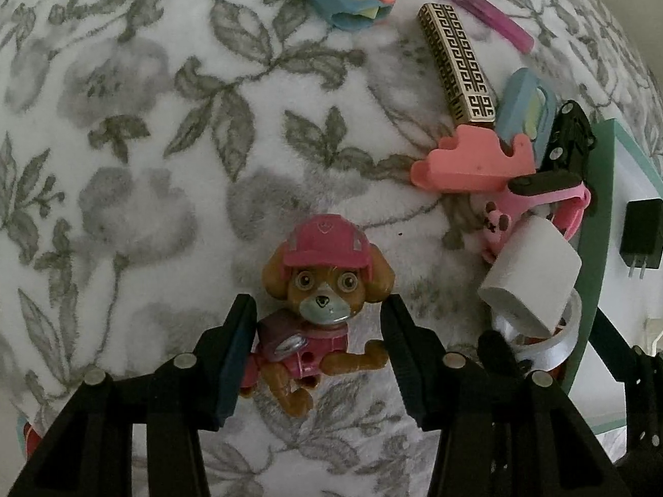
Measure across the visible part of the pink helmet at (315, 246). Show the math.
True size ≈ 2.9 cm
Edge pixels: (286, 245), (370, 248)
Apparent size = √((370 - 286)² + (248 - 245)²) = 84 px
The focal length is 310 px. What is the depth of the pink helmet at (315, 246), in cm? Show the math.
Distance from the camera = focal length × true size / apparent size = 310 × 2.9 / 84 = 10.7 cm
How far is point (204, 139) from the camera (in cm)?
13.2
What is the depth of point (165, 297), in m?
0.124
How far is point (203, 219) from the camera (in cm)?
12.9
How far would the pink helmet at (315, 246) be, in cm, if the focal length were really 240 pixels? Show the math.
Distance from the camera = focal length × true size / apparent size = 240 × 2.9 / 84 = 8.3 cm
